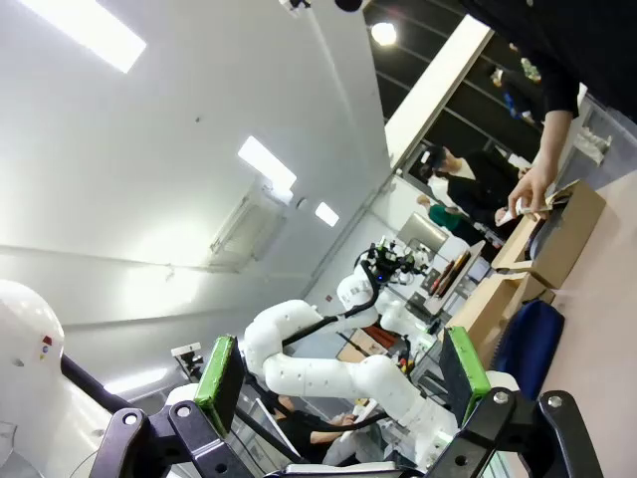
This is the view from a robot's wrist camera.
Input: the navy case at (528, 340) further from lens than the surface at (137, 392)
Output: no
Input: the surface at (395, 175) further from lens than the surface at (268, 44)
Output: yes
Input: the surface at (156, 323) further from lens than the surface at (166, 358)
Output: no
Input: the surface at (57, 213) further from lens than the surface at (26, 191)
Output: yes
Input: What is the Euclidean distance between the surface at (57, 213) and the navy case at (528, 340)? Use a full sentence.
Output: The direct distance between the surface at (57, 213) and the navy case at (528, 340) works out to 1.99m.
